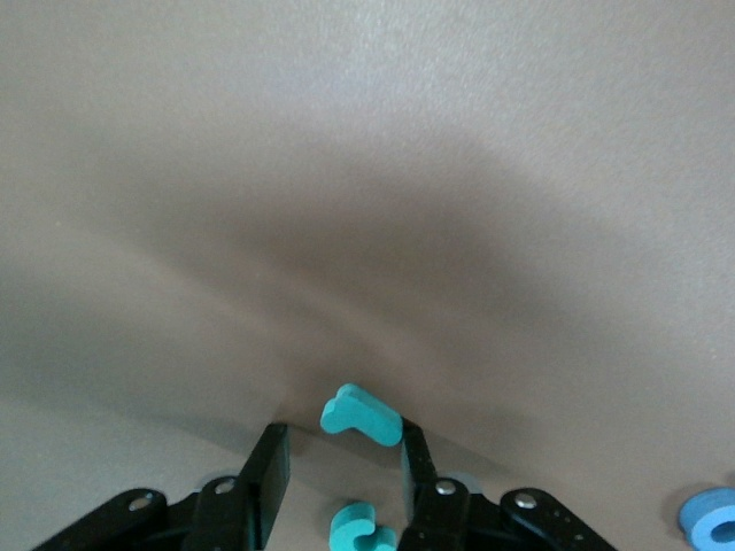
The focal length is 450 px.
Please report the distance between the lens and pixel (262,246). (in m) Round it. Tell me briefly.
The range from the camera to pixel (262,246) is 0.13 meters.
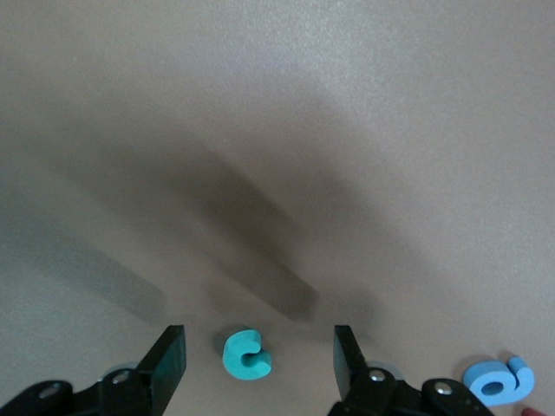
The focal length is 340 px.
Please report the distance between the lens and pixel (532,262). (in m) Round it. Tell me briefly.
The range from the camera to pixel (532,262) is 0.15 meters.
